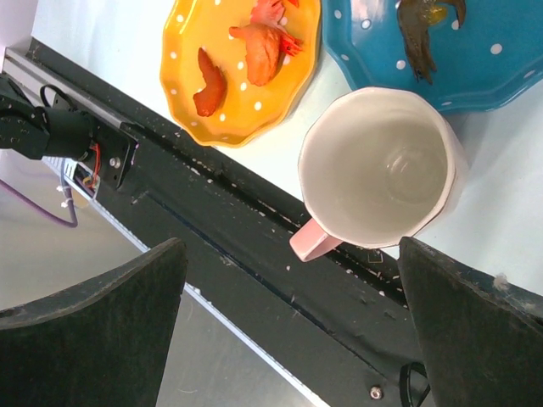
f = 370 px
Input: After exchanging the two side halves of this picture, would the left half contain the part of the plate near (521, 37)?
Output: yes
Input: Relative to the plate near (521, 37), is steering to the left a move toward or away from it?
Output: away from
